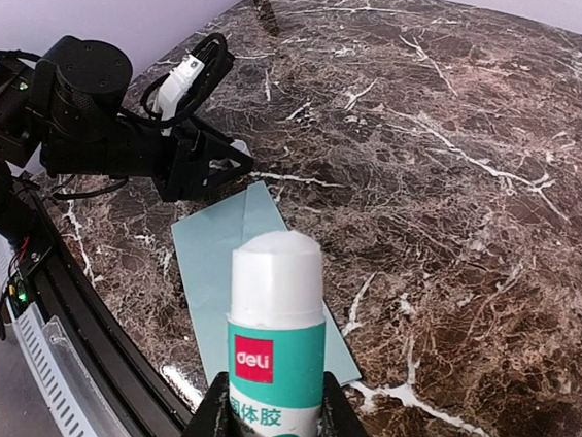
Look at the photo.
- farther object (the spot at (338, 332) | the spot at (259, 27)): the spot at (259, 27)
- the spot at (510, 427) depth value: 18.2cm
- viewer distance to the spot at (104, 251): 37.3cm
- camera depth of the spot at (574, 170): 27.2cm
